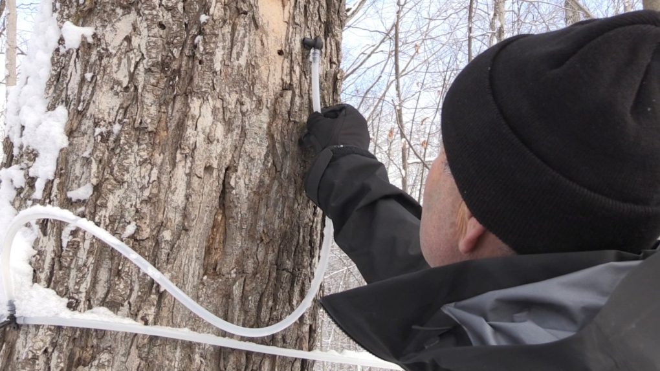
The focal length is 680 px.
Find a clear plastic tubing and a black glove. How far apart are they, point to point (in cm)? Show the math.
Clear plastic tubing: pixel (316, 79), depth: about 119.3 cm
Black glove: pixel (336, 128), depth: about 115.1 cm
Gap in the image plane: about 9.6 cm
Depth gap = 119.3 - 115.1 = 4.2 cm
Total distance = sqrt(gap in the image plane^2 + depth gap^2) = sqrt(9.6^2 + 4.2^2) = 10.5 cm
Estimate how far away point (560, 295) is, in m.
0.740
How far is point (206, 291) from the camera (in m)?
1.071
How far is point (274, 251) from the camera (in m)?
1.139
